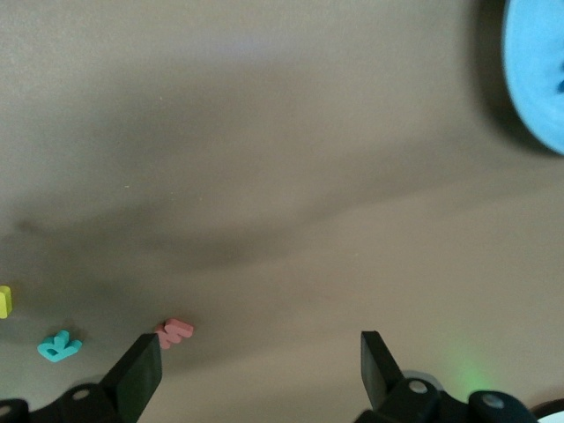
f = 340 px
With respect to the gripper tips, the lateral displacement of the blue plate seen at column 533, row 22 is 6.0 in right.
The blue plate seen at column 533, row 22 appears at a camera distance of 7.5 in.
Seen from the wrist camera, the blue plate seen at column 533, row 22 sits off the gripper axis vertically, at 6.4 in up.
